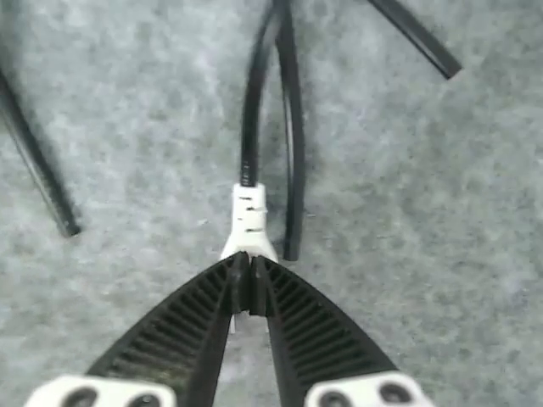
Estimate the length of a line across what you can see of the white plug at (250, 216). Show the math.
Physical size ≈ 2.3 cm
Edge pixels: (249, 252), (252, 186)
Size in the image = √((252 − 249)² + (252 − 186)²) = 66 px
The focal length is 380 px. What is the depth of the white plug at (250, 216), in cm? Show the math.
Depth = focal length × physical size ÷ size in the image = 380 × 2.3 ÷ 66 = 13.2 cm
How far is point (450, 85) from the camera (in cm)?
12.4
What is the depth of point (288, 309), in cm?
10.3
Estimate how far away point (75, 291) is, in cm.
13.6
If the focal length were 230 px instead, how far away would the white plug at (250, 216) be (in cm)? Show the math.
Depth = focal length × physical size ÷ size in the image = 230 × 2.3 ÷ 66 = 8.0 cm
